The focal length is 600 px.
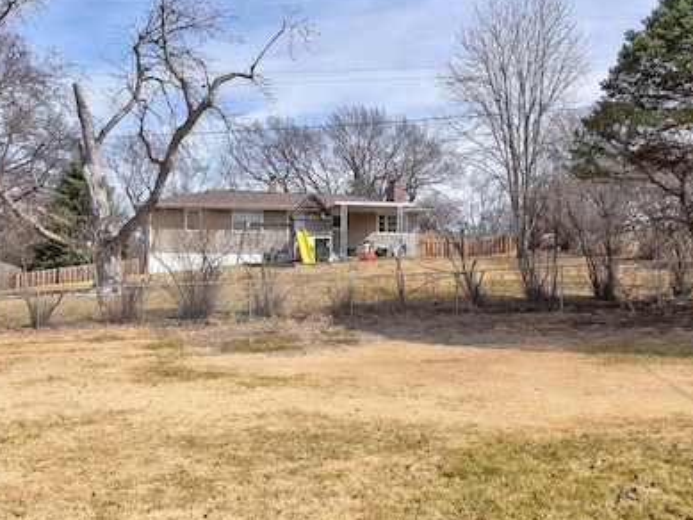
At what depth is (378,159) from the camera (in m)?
50.9

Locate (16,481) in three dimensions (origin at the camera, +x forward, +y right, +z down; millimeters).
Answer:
(4717, -2791, 1884)

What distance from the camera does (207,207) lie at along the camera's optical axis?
33.0 metres

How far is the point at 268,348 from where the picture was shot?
12.6 metres

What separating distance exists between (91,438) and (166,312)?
35.5 feet

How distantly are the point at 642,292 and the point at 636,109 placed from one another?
6.26 metres

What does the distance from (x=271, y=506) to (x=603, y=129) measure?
44.6 ft

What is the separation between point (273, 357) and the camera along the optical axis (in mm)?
11604

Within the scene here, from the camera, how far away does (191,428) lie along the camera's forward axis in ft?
21.2

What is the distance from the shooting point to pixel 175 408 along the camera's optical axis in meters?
7.38

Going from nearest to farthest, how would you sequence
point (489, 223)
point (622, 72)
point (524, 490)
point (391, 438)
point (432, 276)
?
point (524, 490)
point (391, 438)
point (622, 72)
point (432, 276)
point (489, 223)

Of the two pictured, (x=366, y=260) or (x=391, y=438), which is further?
(x=366, y=260)

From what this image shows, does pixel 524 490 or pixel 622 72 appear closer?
pixel 524 490

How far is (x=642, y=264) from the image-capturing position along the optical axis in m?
16.9

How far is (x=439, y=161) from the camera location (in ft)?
167

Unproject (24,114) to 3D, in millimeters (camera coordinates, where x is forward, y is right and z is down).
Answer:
(28483, -16143, -7315)

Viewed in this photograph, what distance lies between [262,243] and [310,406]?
26.7 metres

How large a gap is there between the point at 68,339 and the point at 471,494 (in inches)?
469

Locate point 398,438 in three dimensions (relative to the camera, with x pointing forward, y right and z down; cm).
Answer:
(608, 50, 179)

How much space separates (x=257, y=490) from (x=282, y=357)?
6.96 metres

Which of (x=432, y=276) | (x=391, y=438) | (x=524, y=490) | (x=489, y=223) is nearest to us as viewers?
(x=524, y=490)

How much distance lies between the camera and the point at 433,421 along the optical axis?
6789 mm

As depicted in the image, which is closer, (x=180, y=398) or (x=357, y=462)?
(x=357, y=462)
